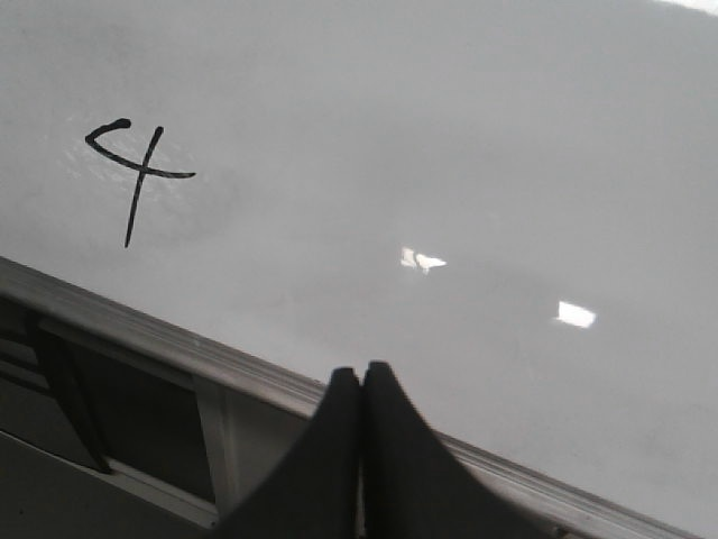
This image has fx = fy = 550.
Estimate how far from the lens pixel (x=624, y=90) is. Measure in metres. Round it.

0.24 metres

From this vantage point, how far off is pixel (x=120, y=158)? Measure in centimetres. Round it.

29 centimetres

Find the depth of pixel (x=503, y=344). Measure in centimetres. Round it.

26 centimetres

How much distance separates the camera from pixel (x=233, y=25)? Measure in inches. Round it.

11 inches

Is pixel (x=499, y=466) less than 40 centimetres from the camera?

yes

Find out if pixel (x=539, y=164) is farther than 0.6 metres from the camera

no

